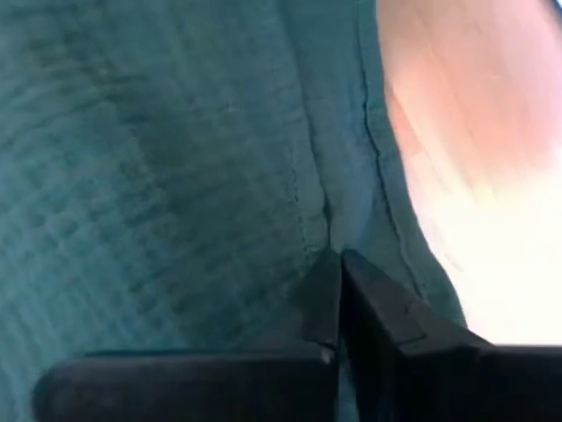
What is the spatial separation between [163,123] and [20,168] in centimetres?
4.2

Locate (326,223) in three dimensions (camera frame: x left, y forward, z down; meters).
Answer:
(-0.015, 0.123, 0.004)

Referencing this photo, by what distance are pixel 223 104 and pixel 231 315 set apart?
69mm

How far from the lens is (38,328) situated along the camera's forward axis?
110 millimetres

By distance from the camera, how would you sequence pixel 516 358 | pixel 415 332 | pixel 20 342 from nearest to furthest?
pixel 516 358 → pixel 415 332 → pixel 20 342

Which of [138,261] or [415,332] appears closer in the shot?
[415,332]

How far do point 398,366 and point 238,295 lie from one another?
65mm

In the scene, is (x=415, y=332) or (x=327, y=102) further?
(x=327, y=102)

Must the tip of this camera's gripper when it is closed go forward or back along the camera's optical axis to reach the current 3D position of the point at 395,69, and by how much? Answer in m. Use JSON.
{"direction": "forward", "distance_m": 0.028}

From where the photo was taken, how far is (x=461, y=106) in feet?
0.448

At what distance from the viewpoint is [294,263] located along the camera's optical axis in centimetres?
12.0

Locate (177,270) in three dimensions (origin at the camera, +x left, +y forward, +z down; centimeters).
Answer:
(3.1, 11.6, 1.8)

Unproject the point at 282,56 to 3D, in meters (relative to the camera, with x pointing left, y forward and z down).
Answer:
(-0.001, 0.134, -0.054)

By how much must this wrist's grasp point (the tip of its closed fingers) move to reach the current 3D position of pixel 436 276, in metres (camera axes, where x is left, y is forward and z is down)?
(-0.034, 0.013, 0.002)

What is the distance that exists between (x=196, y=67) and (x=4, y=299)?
0.091 meters

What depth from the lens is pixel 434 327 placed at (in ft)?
0.207

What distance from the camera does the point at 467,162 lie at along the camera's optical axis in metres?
0.132

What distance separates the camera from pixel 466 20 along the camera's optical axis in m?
0.145

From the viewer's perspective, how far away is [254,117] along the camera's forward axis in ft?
0.427

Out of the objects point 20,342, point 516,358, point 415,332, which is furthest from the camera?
point 20,342

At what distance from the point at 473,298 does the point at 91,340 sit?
0.118 metres

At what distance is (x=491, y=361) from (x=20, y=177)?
0.125 metres

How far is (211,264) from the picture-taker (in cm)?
11.8

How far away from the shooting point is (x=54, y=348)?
109 millimetres

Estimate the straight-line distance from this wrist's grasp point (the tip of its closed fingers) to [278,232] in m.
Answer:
0.025

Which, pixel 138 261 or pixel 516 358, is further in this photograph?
pixel 138 261

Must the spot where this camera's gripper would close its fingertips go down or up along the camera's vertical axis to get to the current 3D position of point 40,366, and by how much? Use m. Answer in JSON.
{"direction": "down", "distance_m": 0.024}
